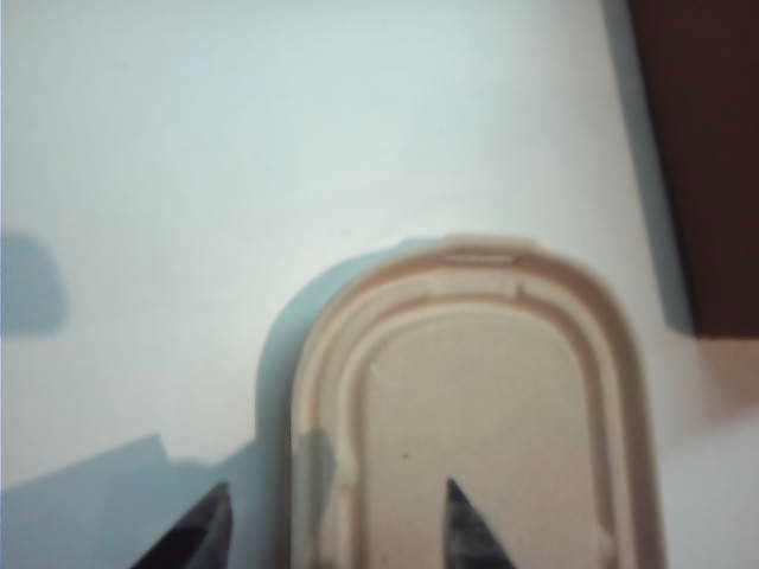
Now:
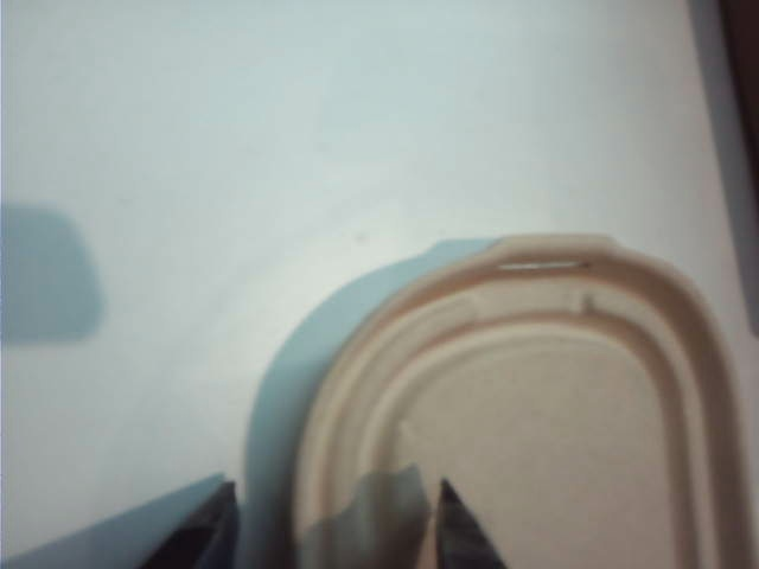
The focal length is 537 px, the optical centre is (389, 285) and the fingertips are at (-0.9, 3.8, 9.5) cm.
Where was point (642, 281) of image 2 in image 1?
[563, 275]
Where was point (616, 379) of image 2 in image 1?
[544, 352]
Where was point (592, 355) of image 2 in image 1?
[525, 331]
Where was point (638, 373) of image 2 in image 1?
[563, 348]
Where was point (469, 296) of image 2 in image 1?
[424, 278]
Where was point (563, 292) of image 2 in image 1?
[500, 279]
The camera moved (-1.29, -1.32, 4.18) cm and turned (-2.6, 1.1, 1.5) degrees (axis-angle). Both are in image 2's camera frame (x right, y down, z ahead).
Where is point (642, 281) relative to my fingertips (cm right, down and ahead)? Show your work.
In image 1: (563, 275)
Lens distortion: small
Corrected for the turn = (563, 275) rotated by (2.6, -1.1, -1.5) degrees = (551, 246)
Parallax in x = 551 - 642 = -91 px
Pixels from centre = 551 - 389 = 162 px
Depth = (focal length * move right - pixels from centre * move ahead) / parallax = (537 * (-1.29) - 162 * 4.18) / (-91) = (-692.73 - 677.16) / (-91) = -1369.89 / (-91) = 15.1 cm
Right of the camera = (x - centre x) * depth / focal length = (642 - 389) * 15.1 / 537 = 7.1 cm
Down from the camera = (y - centre y) * depth / focal length = (281 - 285) * 15.1 / 537 = -0.1 cm
Offset = (right, down, depth) - fingertips = (7.1, -0.1, 15.1) - (-0.9, 3.8, 9.5) = (8.0, -3.9, 5.6) cm
Between the fingers? no
